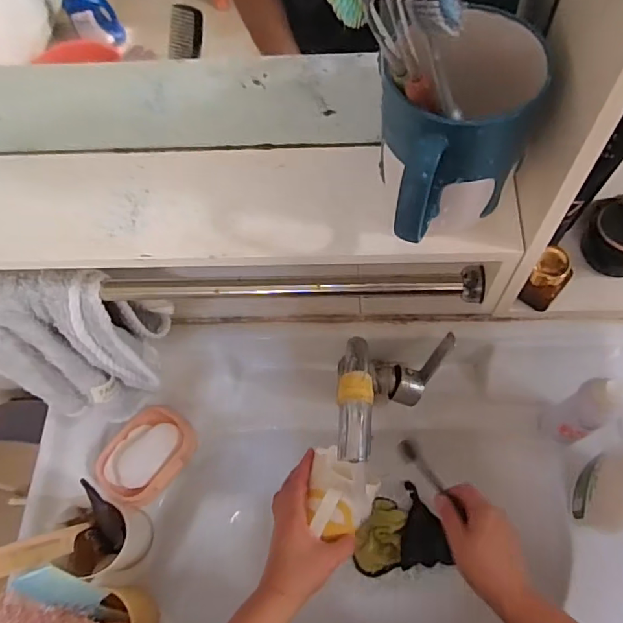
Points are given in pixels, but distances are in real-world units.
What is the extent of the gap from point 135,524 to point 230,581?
148mm

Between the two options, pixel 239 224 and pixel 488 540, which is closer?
pixel 239 224

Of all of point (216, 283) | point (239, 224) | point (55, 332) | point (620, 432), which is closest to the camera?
point (239, 224)

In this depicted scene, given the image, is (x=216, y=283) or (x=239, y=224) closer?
(x=239, y=224)

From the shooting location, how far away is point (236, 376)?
0.70m

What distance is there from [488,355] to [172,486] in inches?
17.88

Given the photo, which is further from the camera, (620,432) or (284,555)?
(620,432)

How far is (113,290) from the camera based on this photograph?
44.1 cm

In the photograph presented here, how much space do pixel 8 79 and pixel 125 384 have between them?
0.948ft

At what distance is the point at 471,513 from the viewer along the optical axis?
0.48 meters

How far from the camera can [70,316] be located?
441 mm

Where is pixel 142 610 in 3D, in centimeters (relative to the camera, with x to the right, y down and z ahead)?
(-20.8, 37.1, 61.6)

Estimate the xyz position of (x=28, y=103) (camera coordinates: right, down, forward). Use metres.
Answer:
(-0.201, -0.147, 0.391)

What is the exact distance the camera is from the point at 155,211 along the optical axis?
1.237 feet

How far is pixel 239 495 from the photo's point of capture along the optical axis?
69.5cm

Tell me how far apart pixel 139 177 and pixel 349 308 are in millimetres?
330

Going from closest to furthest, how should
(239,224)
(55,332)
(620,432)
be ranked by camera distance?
(239,224)
(55,332)
(620,432)

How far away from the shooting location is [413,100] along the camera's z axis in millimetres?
256

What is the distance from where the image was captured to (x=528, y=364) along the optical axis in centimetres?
65.2

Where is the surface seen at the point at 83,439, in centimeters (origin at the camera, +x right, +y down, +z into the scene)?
(-30.2, 17.4, 68.9)

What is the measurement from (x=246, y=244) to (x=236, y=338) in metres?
0.34

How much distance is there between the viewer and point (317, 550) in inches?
19.36

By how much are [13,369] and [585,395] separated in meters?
0.57
